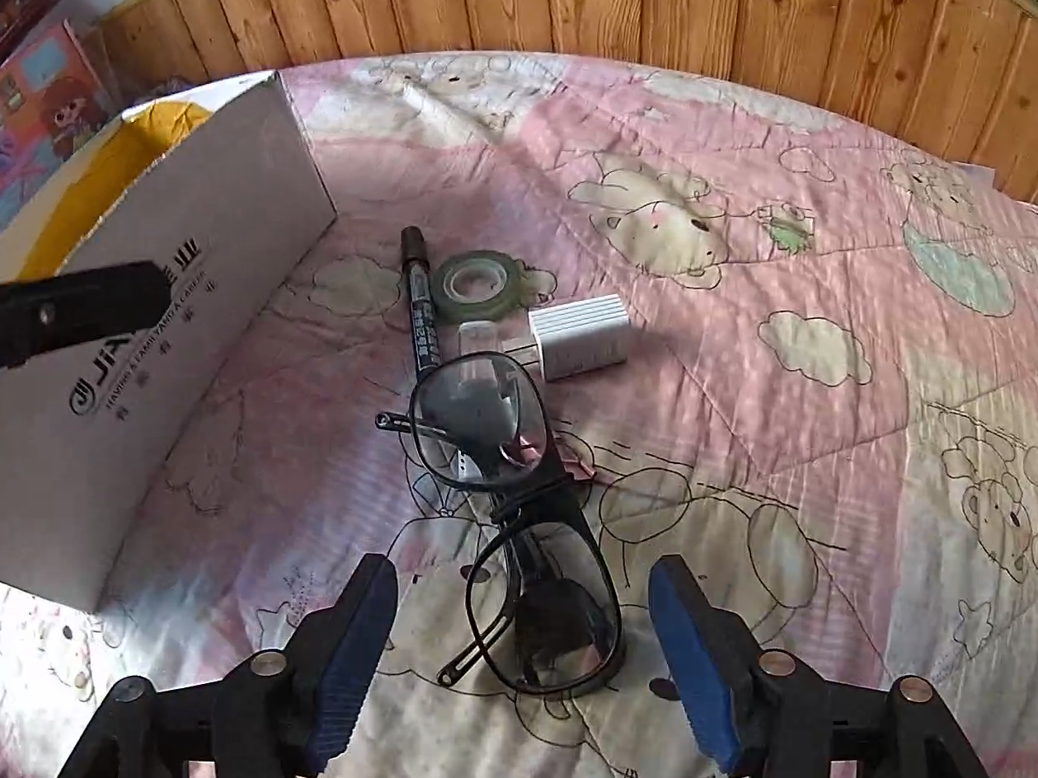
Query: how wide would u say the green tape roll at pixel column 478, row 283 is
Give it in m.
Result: 0.049 meters
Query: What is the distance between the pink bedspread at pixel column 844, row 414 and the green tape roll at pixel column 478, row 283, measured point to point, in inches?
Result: 7.8 inches
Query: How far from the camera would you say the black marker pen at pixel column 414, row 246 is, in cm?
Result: 27.3 centimeters
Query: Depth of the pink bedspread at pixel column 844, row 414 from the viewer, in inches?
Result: 8.3 inches
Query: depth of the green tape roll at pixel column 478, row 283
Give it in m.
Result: 0.260 meters
